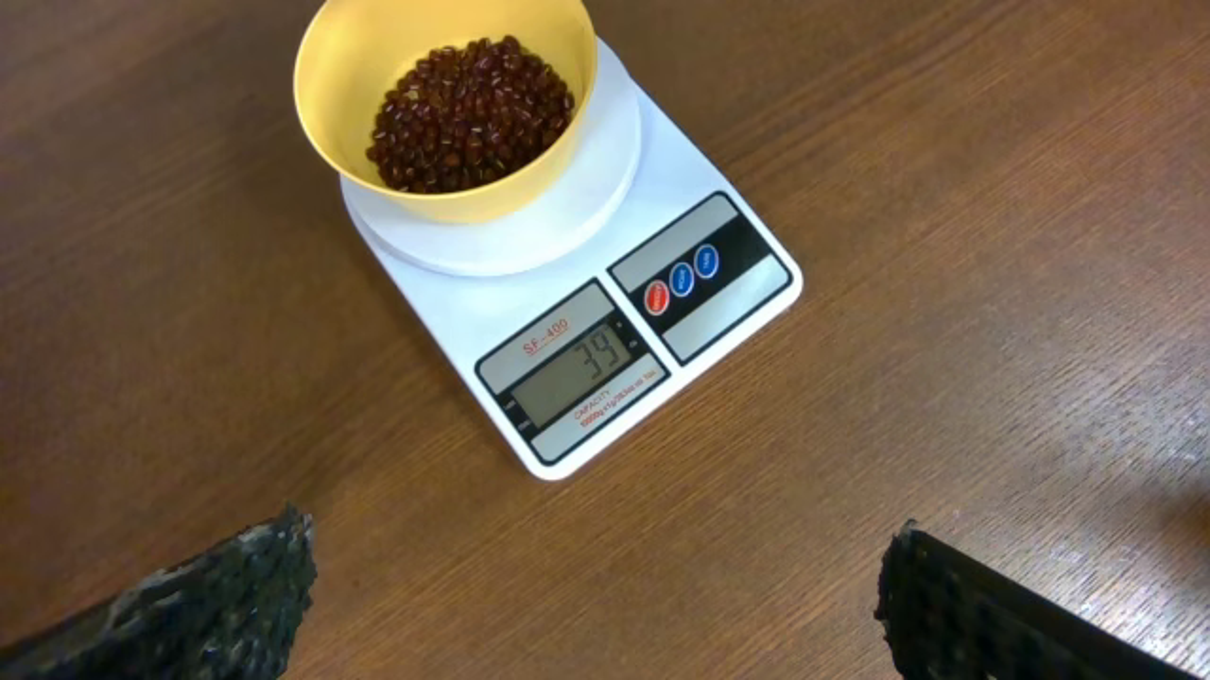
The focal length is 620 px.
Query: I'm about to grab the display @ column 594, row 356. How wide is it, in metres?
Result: About 0.021 m, judging by the image.
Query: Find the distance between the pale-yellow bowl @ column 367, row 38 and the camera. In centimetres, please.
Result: It's roughly 26.5 cm from the lens.
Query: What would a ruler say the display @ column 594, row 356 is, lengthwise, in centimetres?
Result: I'd say 5.1 cm.
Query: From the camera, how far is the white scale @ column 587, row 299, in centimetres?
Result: 27.6 cm from the camera.
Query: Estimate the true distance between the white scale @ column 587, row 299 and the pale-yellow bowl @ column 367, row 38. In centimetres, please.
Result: Just about 14.8 cm.
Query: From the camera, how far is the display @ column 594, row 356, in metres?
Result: It's roughly 0.272 m from the lens.
